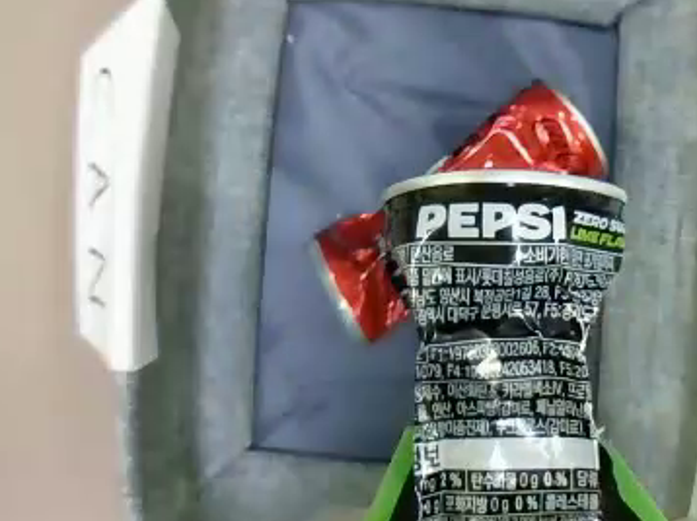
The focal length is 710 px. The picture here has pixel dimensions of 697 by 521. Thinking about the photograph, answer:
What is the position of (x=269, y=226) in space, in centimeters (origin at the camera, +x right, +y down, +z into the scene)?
(-3.6, -1.6, 32.0)

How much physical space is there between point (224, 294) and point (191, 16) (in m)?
0.120

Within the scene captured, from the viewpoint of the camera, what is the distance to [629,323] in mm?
300

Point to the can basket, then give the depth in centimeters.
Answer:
[201,175], 29.6 centimeters

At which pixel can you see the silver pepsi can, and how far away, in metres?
(505,428), 0.123 metres

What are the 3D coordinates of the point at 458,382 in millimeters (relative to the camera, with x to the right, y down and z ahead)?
(20, 22, 128)

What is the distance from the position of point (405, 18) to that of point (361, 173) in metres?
0.077

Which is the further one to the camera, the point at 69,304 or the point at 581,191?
the point at 69,304

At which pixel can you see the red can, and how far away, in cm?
[526,135], 27.2 cm

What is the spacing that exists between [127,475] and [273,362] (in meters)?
0.104

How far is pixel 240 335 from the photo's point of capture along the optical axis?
314mm

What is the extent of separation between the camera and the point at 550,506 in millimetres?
117

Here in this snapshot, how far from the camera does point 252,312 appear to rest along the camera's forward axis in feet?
1.044

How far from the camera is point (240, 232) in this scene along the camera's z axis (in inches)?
12.37

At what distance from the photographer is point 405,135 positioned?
317mm

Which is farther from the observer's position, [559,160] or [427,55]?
[427,55]

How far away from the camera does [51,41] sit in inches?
13.25

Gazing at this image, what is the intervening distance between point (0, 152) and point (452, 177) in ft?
0.955

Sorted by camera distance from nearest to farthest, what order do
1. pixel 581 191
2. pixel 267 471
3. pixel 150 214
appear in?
pixel 581 191 < pixel 150 214 < pixel 267 471

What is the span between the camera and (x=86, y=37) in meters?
0.335
